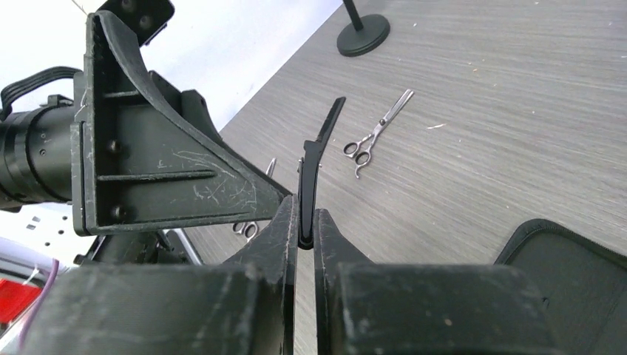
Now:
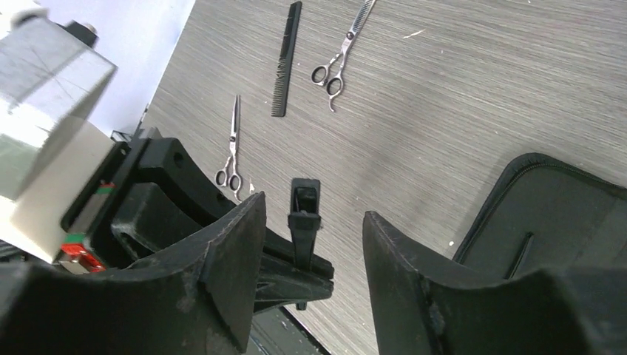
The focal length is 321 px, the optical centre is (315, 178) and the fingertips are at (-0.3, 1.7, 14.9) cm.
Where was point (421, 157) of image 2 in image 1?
[435, 223]
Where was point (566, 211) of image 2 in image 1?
[580, 281]
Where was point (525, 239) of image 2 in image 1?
[539, 304]
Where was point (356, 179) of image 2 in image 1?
[369, 238]
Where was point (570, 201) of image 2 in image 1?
[583, 271]
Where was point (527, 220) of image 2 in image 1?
[542, 286]
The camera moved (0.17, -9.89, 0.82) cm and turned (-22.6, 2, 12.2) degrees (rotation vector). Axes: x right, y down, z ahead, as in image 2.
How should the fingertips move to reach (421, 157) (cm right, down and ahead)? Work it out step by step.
Match in image 1: (435, 223)
Lens distortion: small
With the camera's turn undone = (435, 223) rotated by (22.6, -2, -12.2) degrees = (420, 69)
Disparity in y = 69 − 157 = -88 px
Pixels from centre = 69 − 178 = -109 px
Depth = (focal length × move down − pixels from centre × move ahead) ÷ disparity = (321 × (-9.89) − (-109) × 0.82) ÷ (-88) = (-3174.69 − (-89.38)) ÷ (-88) = -3085.31 ÷ (-88) = 35.1 cm
Right of the camera = (x − centre x) × depth ÷ focal length = (421 − 315) × 35.1 ÷ 321 = 11.6 cm
Down from the camera = (y − centre y) × depth ÷ focal length = (157 − 178) × 35.1 ÷ 321 = -2.3 cm
From the fingertips = (right, down, depth) − fingertips = (11.6, -2.3, 35.1) − (-0.3, 1.7, 14.9) = (11.9, -4.0, 20.2) cm
Between the fingers? no
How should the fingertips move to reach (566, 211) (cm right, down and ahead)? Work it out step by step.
Match in image 1: (580, 281)
Lens distortion: small
With the camera's turn undone = (580, 281) rotated by (22.6, -2, -12.2) degrees = (560, 97)
Disparity in y = 97 − 211 = -114 px
Pixels from centre = 97 − 178 = -81 px
Depth = (focal length × move down − pixels from centre × move ahead) ÷ disparity = (321 × (-9.89) − (-81) × 0.82) ÷ (-114) = (-3174.69 − (-66.42)) ÷ (-114) = -3108.27 ÷ (-114) = 27.3 cm
Right of the camera ≈ 21.6 cm
Down from the camera ≈ 2.9 cm
From the fingertips = (right, down, depth) − fingertips = (21.6, 2.9, 27.3) − (-0.3, 1.7, 14.9) = (21.9, 1.2, 12.4) cm
Between the fingers? no
